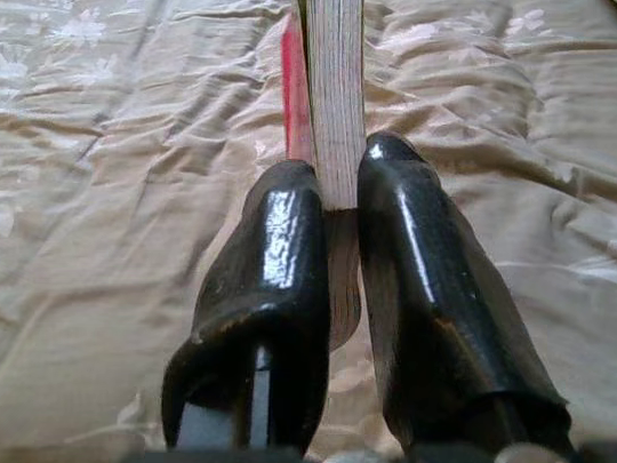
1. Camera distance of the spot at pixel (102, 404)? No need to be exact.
31 centimeters.
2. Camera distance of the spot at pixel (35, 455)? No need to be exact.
30 centimeters.
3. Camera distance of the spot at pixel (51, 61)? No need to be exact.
56 centimeters.
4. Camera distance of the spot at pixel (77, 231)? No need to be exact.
40 centimeters.
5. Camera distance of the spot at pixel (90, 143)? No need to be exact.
46 centimeters.
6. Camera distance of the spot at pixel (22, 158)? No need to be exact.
46 centimeters.
